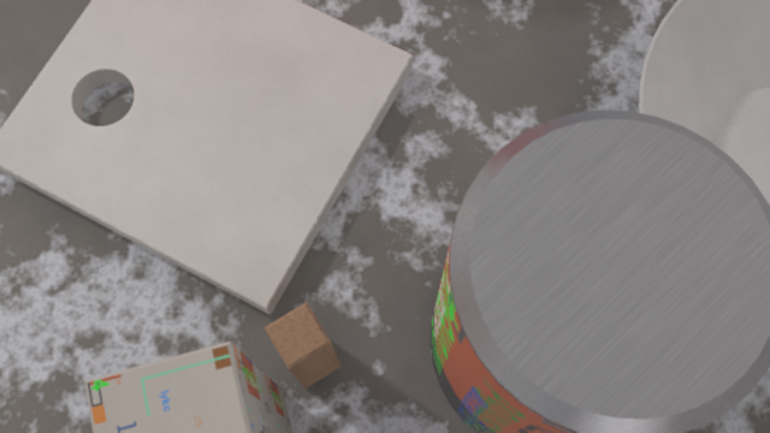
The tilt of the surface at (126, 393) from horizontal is 0°.
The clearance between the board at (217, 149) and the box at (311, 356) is 0.5 in.
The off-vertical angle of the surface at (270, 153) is 90°.
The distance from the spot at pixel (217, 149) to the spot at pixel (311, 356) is 3.6 in.
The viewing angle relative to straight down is 17°.
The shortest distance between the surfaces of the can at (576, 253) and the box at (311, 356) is 1.2 in.
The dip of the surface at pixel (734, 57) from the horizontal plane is 46°.
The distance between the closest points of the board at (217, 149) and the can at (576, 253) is 1.9 in.
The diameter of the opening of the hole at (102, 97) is 0.9 in.
